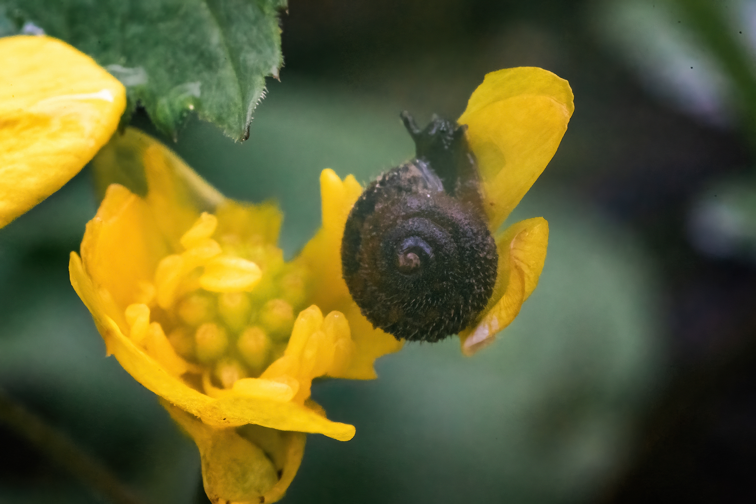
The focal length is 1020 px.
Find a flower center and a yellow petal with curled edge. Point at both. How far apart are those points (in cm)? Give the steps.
Flower center: at (219, 305), depth ≈ 4.4 cm
Yellow petal with curled edge: at (189, 395), depth ≈ 3.7 cm
Gap across the image ≈ 0.3 cm
Depth gap = 4.4 − 3.7 = 0.7 cm
Straight-line distance = √(gap across the image² + depth gap²) = √(0.3² + 0.7²) = 0.8 cm
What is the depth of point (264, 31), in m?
0.043
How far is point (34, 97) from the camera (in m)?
0.037
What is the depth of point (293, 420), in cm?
3.7
